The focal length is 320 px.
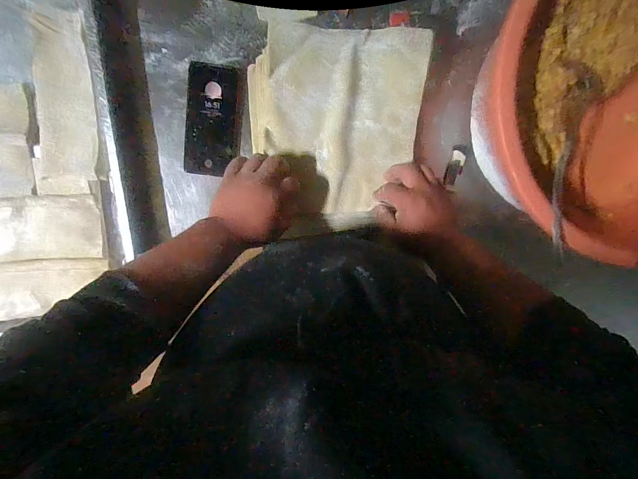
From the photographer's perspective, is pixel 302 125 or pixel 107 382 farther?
pixel 302 125

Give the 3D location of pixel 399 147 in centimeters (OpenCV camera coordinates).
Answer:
(12.2, -13.9, 49.1)

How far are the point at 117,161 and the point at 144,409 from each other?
13.11 inches

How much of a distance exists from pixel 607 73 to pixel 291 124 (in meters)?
0.448

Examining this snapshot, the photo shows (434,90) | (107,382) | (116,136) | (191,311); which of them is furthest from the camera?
(434,90)

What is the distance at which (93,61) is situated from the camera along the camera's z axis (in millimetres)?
440

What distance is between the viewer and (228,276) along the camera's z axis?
390 mm

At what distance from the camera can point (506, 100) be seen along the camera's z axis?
0.372 m

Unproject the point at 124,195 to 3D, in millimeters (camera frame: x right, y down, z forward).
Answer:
(-280, -63, 466)

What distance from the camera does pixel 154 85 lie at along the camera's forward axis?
48.0cm

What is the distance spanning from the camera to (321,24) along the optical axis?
460 millimetres

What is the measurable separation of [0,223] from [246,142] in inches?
14.72

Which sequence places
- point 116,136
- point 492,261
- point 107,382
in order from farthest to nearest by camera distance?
point 116,136, point 492,261, point 107,382

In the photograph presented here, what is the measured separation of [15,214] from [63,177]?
0.282 ft

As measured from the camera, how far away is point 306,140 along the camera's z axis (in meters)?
0.481

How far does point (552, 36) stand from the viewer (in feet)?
1.395

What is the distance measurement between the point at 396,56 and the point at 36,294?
2.085ft

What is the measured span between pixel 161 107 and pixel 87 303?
0.324 meters

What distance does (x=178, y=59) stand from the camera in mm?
478

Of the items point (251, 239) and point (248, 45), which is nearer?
point (251, 239)

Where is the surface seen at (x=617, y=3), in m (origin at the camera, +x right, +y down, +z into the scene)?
(0.394, -0.312, 0.427)

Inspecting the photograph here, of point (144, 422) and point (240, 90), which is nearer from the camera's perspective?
point (144, 422)

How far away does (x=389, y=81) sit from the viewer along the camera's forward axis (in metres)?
0.472
